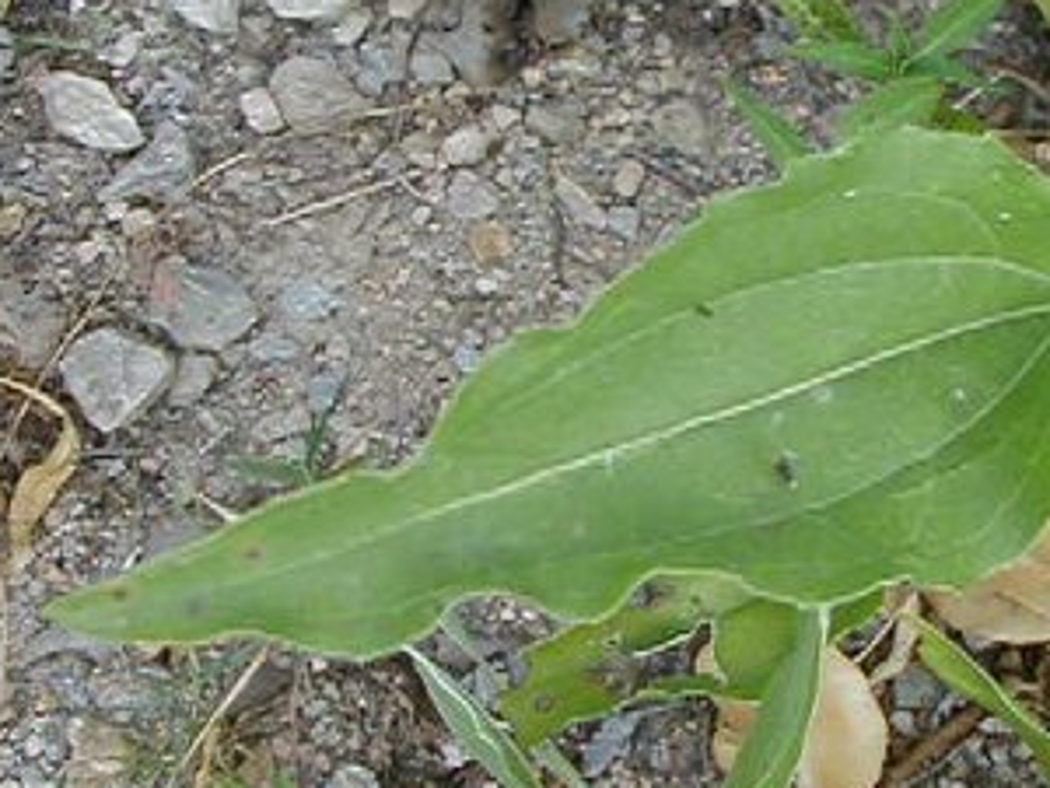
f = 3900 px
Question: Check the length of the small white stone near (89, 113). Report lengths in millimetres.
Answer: 20

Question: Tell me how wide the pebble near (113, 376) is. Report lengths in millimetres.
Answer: 16

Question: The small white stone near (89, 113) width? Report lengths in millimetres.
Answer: 11

